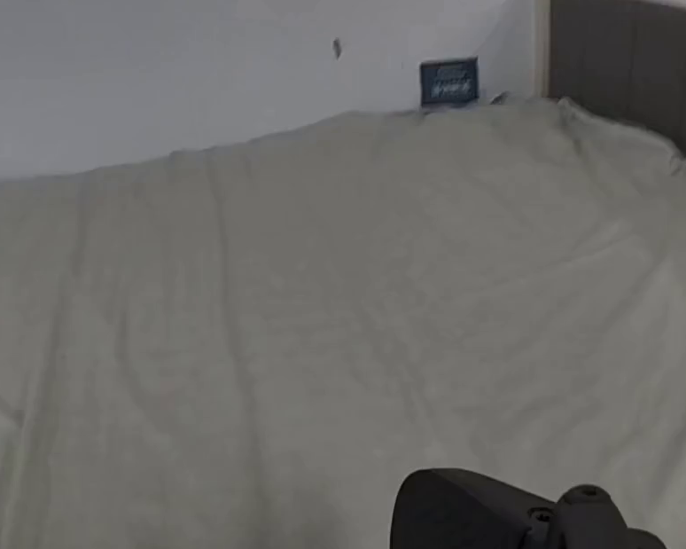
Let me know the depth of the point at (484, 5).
Around 123.0 centimeters.

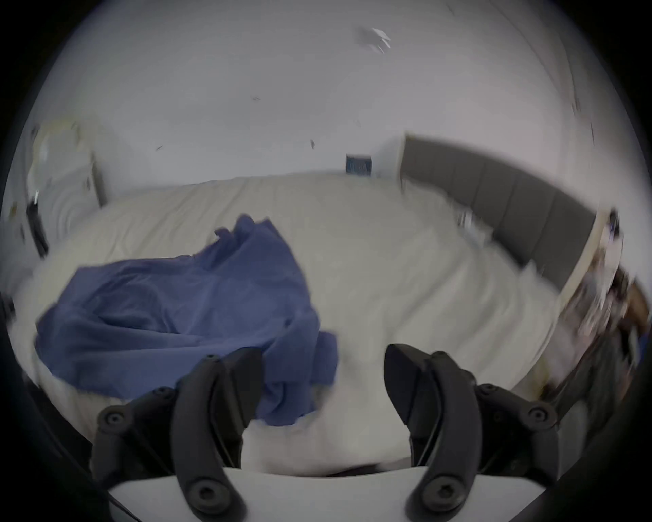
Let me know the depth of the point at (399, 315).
Around 28.4 centimeters.

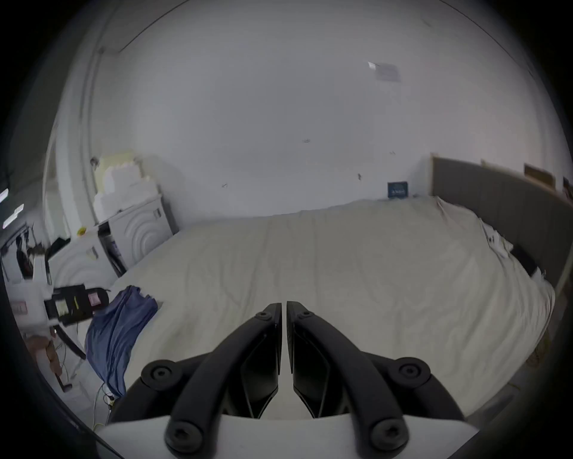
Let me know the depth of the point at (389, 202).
Around 83.0 centimeters.

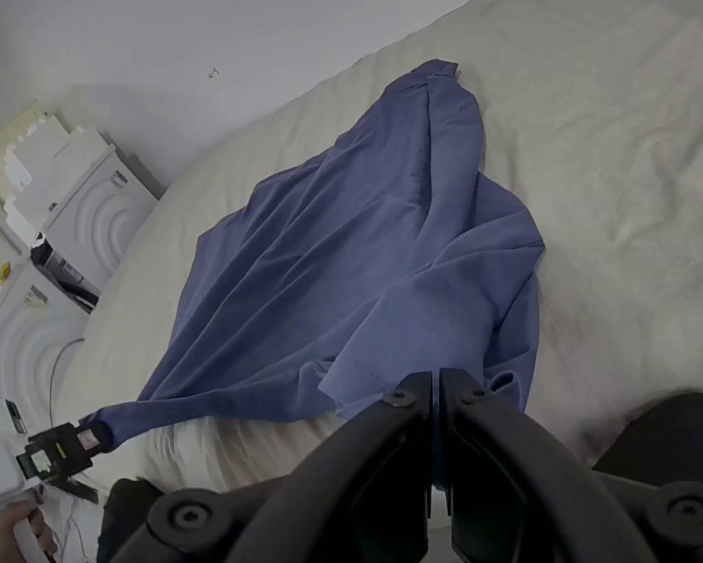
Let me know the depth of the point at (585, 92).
Around 30.7 centimeters.

